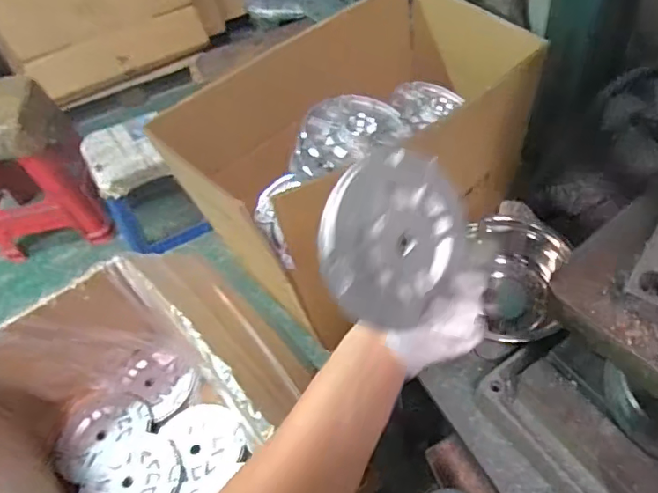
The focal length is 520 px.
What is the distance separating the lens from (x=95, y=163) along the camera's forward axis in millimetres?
1660

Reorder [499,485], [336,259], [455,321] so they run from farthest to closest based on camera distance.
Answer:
[499,485] > [455,321] > [336,259]

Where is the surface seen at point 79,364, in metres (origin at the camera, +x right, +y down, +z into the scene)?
(-0.371, 0.182, 0.856)

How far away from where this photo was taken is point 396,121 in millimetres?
692

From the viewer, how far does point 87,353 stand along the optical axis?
86.0cm

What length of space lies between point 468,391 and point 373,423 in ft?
1.164

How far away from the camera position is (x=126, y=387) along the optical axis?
91.1 centimetres

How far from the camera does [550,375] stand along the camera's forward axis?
24.66 inches

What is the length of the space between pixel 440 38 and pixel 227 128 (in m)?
0.350

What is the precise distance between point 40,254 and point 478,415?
1704 millimetres

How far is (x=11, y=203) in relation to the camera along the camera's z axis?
1.922 meters

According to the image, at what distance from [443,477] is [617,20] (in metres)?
0.801

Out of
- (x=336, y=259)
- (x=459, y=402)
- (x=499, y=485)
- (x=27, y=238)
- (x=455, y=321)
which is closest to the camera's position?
(x=336, y=259)

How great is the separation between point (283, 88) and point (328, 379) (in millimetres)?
508

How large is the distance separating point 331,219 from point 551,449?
436 mm

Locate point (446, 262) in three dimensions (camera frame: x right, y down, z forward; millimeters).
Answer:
(98, 14, 420)

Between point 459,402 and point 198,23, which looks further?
point 198,23

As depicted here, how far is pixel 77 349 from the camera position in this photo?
2.758 ft

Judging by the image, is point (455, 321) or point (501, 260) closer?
point (455, 321)

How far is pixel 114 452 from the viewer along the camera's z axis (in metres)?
0.813

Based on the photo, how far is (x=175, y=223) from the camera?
6.390 feet

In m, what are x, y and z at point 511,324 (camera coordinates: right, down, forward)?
(0.286, 0.122, 0.774)

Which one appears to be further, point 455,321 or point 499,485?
point 499,485
